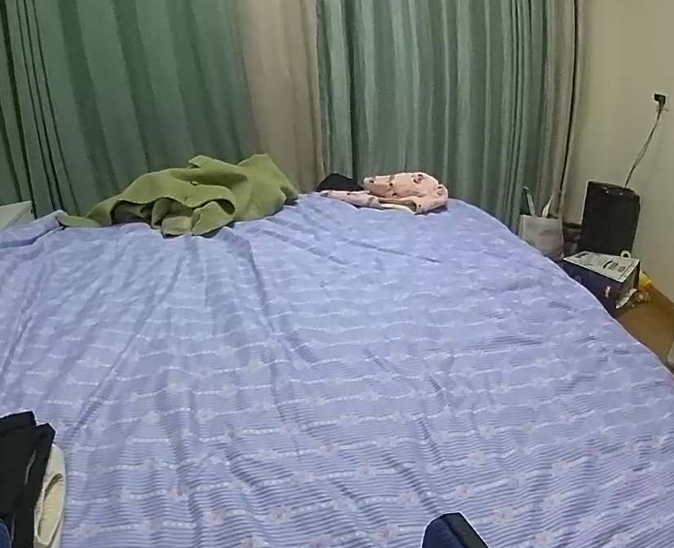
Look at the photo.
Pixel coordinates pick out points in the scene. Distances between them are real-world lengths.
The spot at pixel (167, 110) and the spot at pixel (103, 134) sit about 33.7 cm from each other.
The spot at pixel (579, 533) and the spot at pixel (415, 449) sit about 26.9 cm from each other.
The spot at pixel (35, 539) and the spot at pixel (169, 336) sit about 48.5 cm from each other.
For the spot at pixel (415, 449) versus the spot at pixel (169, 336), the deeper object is the spot at pixel (169, 336).
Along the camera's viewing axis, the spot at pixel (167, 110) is 225.0 cm out.
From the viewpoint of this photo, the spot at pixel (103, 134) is 220.4 cm away.
